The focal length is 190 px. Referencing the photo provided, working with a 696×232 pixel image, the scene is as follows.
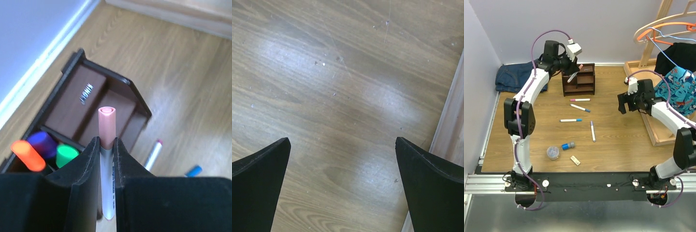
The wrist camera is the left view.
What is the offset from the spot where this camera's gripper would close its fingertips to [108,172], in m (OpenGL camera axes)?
(0.001, -0.024, -0.001)

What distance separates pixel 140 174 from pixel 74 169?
1.18 inches

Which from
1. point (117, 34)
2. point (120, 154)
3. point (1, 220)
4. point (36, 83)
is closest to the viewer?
point (1, 220)

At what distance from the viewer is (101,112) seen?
137 millimetres

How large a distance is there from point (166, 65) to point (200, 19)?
119mm

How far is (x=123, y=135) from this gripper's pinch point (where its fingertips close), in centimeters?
16.7

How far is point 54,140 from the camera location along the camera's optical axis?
229mm

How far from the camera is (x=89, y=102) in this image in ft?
0.794

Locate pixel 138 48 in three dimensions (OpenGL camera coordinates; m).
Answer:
(0.049, 0.147, -0.412)

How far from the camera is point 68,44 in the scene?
16.57 inches

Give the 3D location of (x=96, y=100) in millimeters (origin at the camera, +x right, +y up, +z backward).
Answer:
(-26, 20, -255)

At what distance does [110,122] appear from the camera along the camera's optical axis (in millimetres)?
137

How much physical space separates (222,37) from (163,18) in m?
0.135

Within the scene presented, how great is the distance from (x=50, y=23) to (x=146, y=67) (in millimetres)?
223

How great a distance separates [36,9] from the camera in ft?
1.151

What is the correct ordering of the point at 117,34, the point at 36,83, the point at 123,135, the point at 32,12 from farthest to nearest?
1. the point at 117,34
2. the point at 36,83
3. the point at 32,12
4. the point at 123,135

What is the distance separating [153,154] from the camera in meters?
0.338

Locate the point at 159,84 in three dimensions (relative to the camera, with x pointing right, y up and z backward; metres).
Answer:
(0.088, 0.063, -0.386)

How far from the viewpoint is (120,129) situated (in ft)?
0.898

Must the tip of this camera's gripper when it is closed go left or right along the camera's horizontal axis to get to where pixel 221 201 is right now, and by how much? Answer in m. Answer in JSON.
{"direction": "right", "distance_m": 0.024}

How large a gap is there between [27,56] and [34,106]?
105mm

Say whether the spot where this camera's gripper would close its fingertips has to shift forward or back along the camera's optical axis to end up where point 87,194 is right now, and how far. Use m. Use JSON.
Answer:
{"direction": "back", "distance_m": 0.070}

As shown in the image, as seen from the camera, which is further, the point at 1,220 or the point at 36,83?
the point at 36,83

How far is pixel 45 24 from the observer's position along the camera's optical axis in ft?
1.276

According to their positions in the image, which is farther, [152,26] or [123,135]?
[152,26]

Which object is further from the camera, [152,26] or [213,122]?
[152,26]

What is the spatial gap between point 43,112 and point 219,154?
310 millimetres
